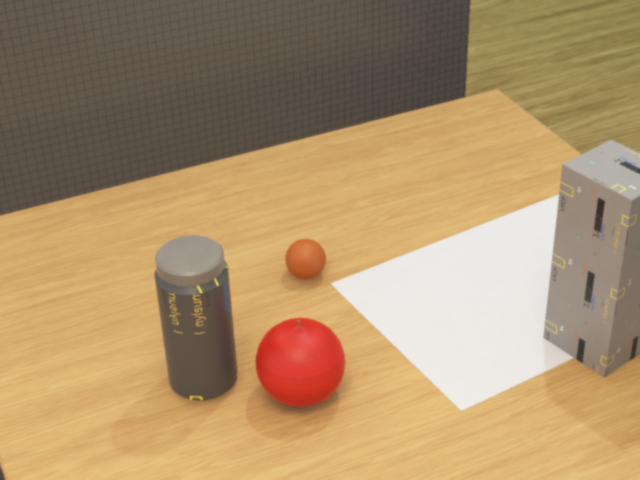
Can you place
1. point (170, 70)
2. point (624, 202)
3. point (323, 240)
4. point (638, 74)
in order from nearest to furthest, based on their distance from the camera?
point (624, 202)
point (323, 240)
point (170, 70)
point (638, 74)

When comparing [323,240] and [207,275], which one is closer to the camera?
[207,275]

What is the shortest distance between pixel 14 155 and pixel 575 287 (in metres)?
0.716

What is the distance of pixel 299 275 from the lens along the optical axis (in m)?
1.185

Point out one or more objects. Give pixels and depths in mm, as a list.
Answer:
- ball (305,259): 1176 mm

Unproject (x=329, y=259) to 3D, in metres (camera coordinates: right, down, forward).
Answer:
(0.010, 0.021, 1.232)

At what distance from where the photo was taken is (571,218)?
1.017 m

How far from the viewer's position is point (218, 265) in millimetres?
983

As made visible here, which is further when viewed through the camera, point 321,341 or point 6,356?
point 6,356

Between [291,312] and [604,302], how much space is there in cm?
31.5

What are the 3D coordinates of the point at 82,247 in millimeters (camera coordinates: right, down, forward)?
(-262, 8, 1263)

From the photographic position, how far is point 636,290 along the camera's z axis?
1.028 m

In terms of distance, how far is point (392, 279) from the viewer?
1198 mm

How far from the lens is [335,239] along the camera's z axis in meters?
1.262

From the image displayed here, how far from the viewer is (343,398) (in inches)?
41.49

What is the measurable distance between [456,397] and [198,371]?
237 mm

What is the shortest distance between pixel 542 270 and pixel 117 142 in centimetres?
57.1

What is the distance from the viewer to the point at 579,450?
0.992m
